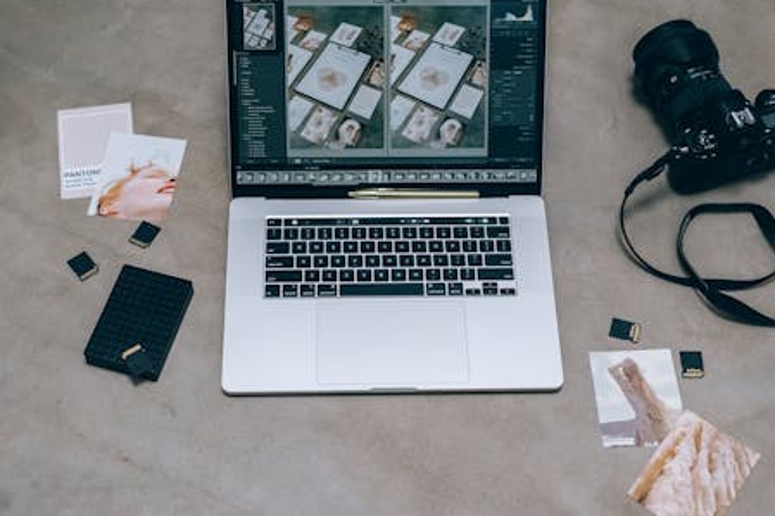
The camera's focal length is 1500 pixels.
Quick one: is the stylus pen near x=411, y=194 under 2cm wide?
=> yes
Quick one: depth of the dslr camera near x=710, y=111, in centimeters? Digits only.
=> 169.1
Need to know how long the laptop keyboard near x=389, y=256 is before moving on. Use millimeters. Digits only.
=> 268
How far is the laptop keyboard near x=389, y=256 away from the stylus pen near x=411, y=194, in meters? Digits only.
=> 0.080
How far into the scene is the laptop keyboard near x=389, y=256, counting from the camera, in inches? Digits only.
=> 64.3
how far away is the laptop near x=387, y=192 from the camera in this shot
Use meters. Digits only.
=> 1.667
